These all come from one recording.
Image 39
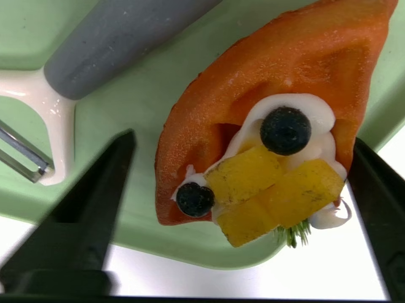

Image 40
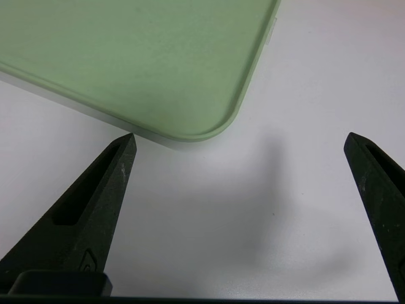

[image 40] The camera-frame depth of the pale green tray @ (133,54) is 20 cm.
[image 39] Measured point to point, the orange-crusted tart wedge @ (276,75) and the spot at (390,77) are 7 cm apart.
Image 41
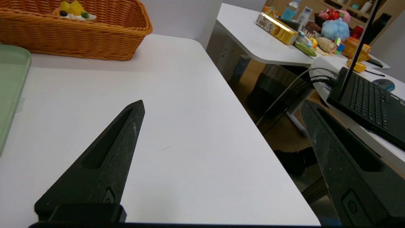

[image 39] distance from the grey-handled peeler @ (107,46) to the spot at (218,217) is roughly 7 cm
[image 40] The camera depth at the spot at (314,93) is 21 cm.
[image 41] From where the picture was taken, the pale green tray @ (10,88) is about 31 cm away.
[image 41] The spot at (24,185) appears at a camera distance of 23 cm.
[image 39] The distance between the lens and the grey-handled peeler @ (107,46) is 9 cm.
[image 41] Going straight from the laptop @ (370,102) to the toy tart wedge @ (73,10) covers 82 cm.
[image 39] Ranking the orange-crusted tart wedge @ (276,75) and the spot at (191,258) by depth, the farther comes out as the spot at (191,258).
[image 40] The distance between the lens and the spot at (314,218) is 18 cm.
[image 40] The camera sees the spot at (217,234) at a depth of 17 cm.
